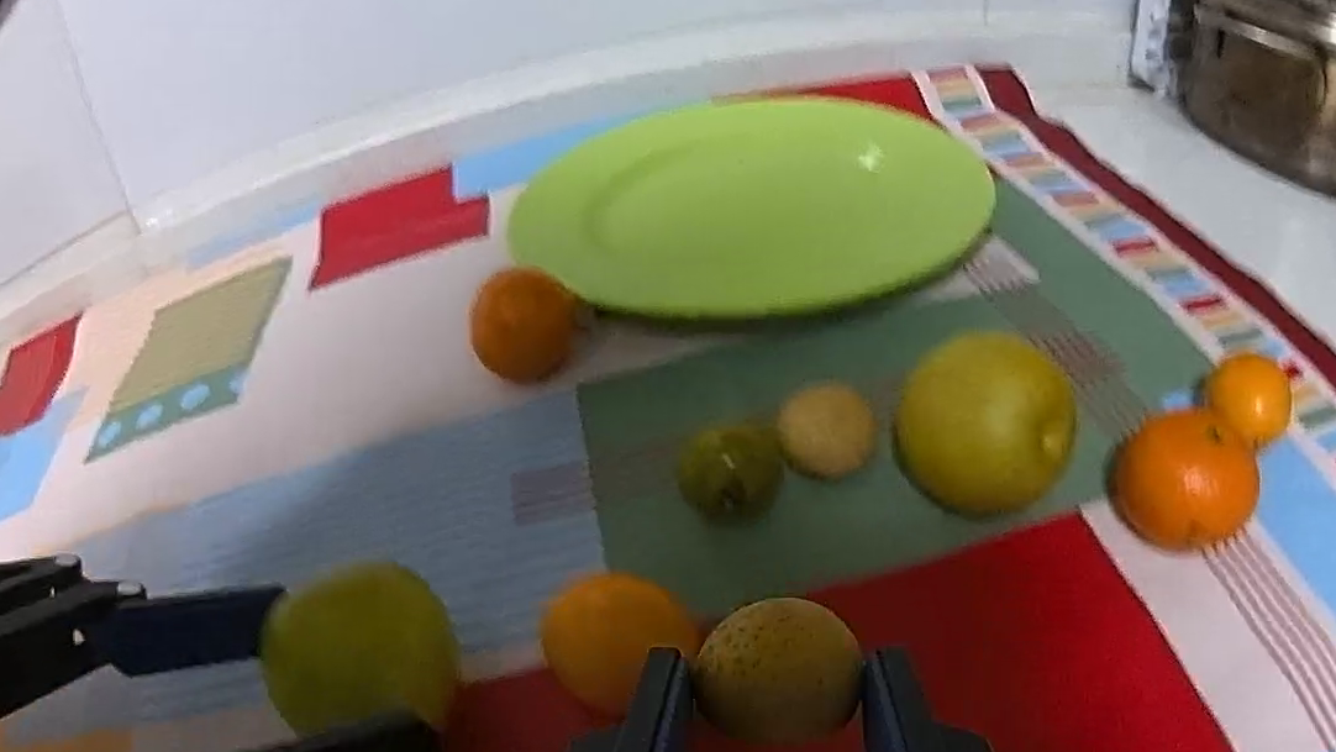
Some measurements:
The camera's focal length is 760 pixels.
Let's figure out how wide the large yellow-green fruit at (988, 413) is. I'd say 4.8 centimeters.
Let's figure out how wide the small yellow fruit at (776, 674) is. I'd say 2.6 centimeters.
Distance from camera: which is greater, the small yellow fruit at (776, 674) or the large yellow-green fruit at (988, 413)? The more distant is the large yellow-green fruit.
